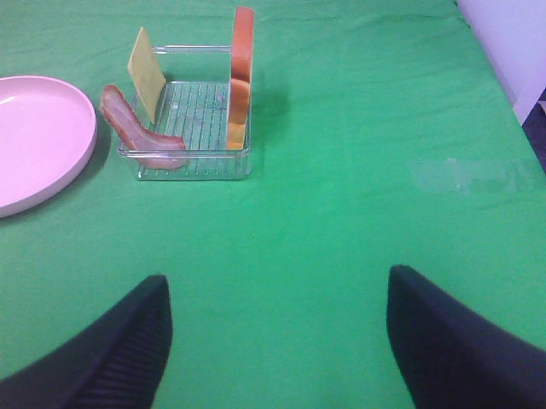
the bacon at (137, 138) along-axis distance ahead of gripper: 13.3 in
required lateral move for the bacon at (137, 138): left
